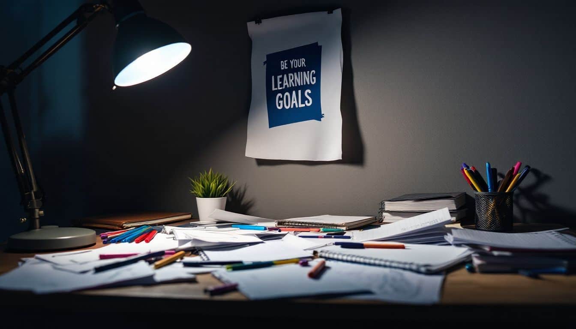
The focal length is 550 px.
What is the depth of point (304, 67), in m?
1.560
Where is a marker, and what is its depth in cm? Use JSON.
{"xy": [260, 264], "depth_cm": 94.1}
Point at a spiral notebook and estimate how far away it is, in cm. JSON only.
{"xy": [401, 257], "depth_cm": 96.2}
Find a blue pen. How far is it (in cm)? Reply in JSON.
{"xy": [326, 236], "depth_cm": 119.6}
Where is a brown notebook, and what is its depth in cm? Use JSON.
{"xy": [133, 220], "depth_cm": 144.1}
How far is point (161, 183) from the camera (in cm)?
175.9
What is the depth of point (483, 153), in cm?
138.4
